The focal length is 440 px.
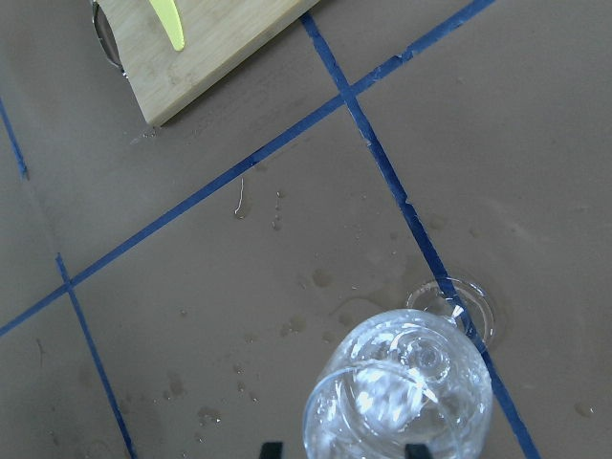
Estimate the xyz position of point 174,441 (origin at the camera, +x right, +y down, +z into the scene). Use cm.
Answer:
(-14.2, 22.9, 47.3)

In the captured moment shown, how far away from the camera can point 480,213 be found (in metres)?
0.334

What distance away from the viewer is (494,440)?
1.103 ft

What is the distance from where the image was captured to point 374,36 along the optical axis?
0.361m

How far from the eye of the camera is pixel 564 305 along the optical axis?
1.028 feet

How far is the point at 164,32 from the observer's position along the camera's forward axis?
16.99 inches

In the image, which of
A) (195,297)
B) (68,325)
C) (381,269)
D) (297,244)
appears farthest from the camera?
(68,325)

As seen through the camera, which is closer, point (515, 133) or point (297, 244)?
point (515, 133)

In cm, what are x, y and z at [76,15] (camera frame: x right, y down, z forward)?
(-26.4, -24.3, 50.4)

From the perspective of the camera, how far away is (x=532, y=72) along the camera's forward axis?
315 mm

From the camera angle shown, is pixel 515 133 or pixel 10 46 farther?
pixel 10 46

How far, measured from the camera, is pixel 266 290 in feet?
1.368

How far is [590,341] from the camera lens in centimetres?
30.8

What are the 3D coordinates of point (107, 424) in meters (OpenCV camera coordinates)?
(-0.233, 0.229, 0.516)

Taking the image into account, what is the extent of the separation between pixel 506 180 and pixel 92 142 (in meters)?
0.434

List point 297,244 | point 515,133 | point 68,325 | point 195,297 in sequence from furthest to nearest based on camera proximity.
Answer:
1. point 68,325
2. point 195,297
3. point 297,244
4. point 515,133

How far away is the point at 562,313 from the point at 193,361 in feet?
1.118

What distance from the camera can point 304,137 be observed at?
392mm

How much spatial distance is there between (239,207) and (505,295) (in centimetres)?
24.3

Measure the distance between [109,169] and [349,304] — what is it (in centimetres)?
31.0

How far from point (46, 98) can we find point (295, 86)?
1.101 feet

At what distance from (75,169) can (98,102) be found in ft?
0.278

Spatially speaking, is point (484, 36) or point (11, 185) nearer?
point (484, 36)
